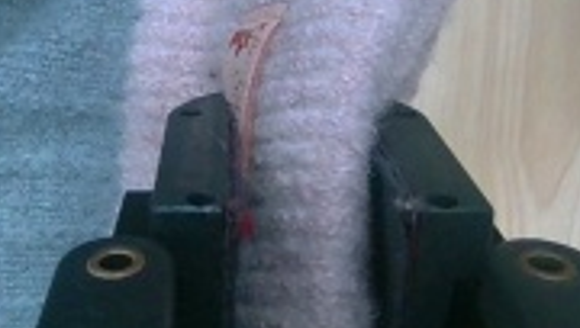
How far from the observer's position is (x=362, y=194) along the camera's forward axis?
9.1 cm

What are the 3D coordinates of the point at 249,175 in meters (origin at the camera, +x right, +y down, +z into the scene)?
(-0.006, 0.001, 0.095)

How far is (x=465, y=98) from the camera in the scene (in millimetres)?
304

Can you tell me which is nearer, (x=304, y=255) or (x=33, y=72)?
(x=304, y=255)

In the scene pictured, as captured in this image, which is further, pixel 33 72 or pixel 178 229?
pixel 33 72

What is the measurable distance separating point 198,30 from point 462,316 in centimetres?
7.3

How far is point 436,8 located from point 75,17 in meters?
0.074

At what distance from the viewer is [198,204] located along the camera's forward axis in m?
0.077

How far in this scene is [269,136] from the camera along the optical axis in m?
0.096

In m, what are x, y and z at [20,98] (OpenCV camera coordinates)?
(-0.055, -0.013, 0.138)

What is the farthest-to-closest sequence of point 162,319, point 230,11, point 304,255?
point 230,11 → point 304,255 → point 162,319

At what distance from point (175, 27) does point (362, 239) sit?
0.064 meters

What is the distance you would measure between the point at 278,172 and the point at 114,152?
0.052 meters

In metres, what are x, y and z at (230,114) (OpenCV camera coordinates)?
(-0.009, -0.007, 0.101)

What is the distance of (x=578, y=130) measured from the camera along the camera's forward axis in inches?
11.29

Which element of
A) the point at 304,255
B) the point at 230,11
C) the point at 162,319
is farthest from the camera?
the point at 230,11

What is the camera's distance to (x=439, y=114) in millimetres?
304

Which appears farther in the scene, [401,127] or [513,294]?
[401,127]

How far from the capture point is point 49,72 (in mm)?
139

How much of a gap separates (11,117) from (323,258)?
80 mm

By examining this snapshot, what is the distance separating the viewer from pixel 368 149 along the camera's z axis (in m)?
0.094

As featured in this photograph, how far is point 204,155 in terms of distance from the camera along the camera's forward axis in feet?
0.285

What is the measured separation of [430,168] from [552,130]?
0.222m
